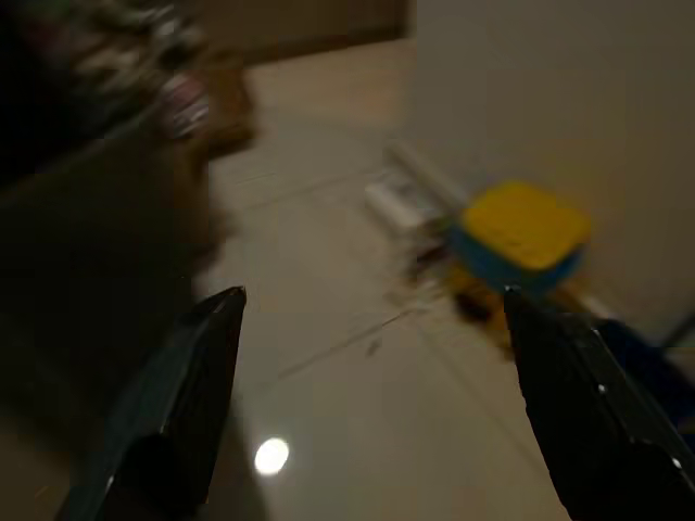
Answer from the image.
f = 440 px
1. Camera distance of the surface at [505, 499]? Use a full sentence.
From where the picture was taken, the surface at [505, 499] is about 82.2 cm away.
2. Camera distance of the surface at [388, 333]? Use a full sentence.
From where the picture was taken, the surface at [388, 333] is about 105.0 cm away.
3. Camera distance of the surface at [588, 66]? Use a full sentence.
From where the picture was taken, the surface at [588, 66] is about 83.9 cm away.
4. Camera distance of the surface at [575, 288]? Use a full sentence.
From where the picture was taken, the surface at [575, 288] is about 103.8 cm away.
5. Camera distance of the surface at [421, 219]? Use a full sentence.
From where the picture was taken, the surface at [421, 219] is about 120.0 cm away.
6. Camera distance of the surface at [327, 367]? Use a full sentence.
From where the picture was taken, the surface at [327, 367] is about 98.1 cm away.
